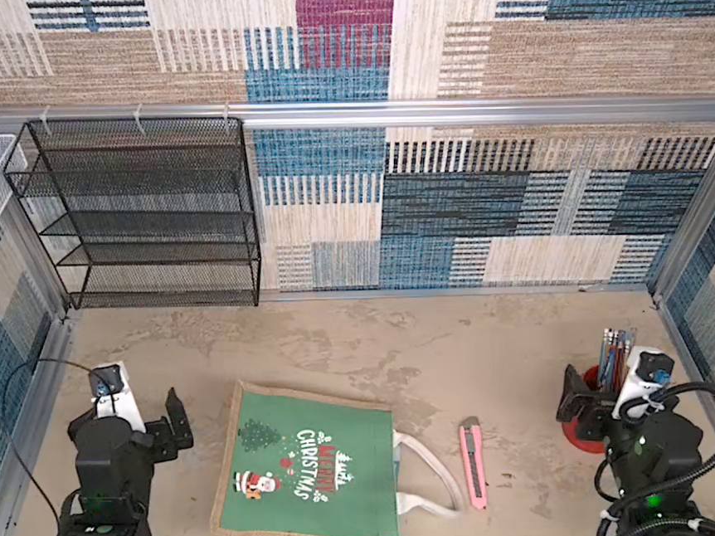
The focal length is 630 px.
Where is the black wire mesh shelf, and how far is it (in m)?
(107, 209), 1.130 m
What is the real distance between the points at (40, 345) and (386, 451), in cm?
72.8
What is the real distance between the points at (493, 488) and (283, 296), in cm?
55.9
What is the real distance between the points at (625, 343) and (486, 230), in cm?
35.4
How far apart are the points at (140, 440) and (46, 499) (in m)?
0.139
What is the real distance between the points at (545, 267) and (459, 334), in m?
0.239
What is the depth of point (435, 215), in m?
1.140
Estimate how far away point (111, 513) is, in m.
0.657
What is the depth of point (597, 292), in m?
1.258
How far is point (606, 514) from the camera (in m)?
0.702
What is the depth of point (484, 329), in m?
1.196
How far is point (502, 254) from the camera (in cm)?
121.6
